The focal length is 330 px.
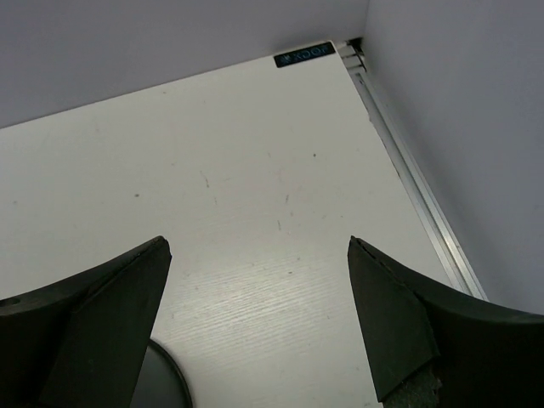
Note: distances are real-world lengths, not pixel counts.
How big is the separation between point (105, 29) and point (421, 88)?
47.6cm

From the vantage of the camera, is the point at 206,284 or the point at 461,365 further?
the point at 206,284

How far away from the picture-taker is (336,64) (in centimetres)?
58.4

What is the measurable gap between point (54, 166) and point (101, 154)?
0.269ft

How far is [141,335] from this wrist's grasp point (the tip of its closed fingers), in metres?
0.059

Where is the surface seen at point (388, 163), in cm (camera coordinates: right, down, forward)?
(17.3, -6.7, 49.3)

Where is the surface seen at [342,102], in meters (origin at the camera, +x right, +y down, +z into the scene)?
(0.115, -0.176, 0.548)

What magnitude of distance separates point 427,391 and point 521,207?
36.3cm

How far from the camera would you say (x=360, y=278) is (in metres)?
0.129

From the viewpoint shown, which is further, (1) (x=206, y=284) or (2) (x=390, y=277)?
(1) (x=206, y=284)

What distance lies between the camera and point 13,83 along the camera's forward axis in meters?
0.534

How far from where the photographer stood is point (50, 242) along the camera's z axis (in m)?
0.498

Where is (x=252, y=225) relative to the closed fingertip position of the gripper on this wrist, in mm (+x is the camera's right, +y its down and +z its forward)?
(-23, 7, 327)

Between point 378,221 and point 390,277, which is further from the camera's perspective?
point 378,221

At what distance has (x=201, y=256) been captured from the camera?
1.525 ft

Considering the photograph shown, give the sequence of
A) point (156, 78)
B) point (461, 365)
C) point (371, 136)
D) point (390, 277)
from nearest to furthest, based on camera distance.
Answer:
point (461, 365), point (390, 277), point (371, 136), point (156, 78)

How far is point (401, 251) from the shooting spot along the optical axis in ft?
1.434

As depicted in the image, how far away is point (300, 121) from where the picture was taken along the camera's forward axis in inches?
21.33

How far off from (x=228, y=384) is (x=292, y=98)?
17.31 inches

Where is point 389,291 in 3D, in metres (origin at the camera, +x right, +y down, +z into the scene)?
(0.035, 0.025, 0.099)

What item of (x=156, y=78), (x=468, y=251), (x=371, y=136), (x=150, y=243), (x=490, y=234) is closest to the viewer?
(x=150, y=243)

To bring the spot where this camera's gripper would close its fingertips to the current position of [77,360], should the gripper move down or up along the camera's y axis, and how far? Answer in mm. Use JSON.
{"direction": "down", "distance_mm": 20}

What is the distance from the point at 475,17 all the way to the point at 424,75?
0.117 metres

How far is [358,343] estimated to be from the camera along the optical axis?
40.0cm

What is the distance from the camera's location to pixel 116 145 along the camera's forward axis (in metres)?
0.559

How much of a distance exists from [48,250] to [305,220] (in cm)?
38.6

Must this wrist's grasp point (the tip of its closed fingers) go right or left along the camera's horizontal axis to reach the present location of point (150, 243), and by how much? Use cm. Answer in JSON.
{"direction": "left", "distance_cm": 4.2}
